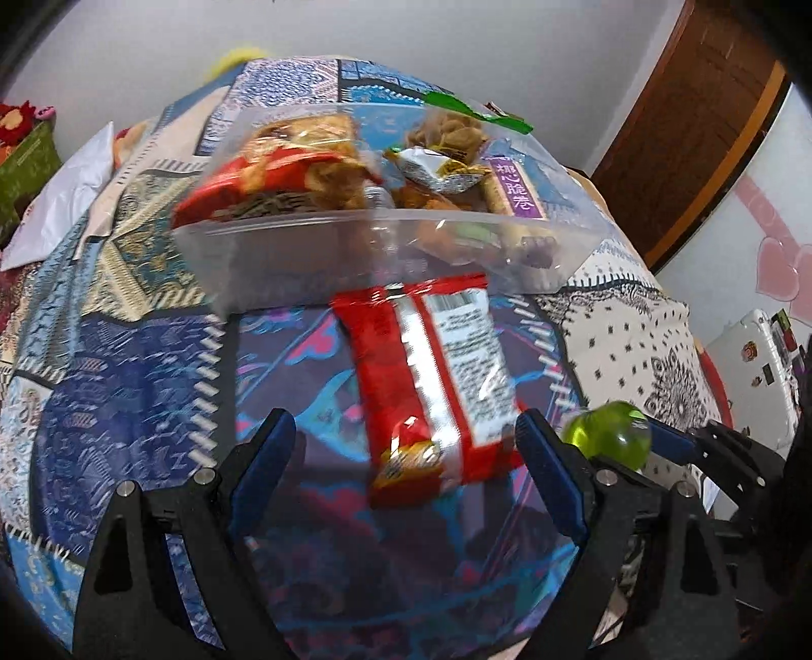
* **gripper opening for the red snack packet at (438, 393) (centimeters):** 6.8
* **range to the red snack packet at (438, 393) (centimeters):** 13.2
